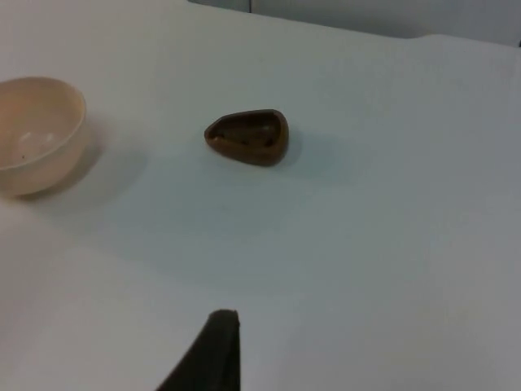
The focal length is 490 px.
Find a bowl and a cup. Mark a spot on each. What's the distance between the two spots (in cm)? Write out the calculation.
Bowl: at (37, 134), depth ≈ 57.6 cm
Cup: at (248, 135), depth ≈ 56.9 cm
Offset in the image plane ≈ 24.3 cm
Depth offset = 57.6 - 56.9 = 0.7 cm
Distance = √(offset in the image plane² + depth offset²) = √(24.3² + 0.7²) = 24.3 cm
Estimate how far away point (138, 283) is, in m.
0.452
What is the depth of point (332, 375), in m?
0.390
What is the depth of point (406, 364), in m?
0.394
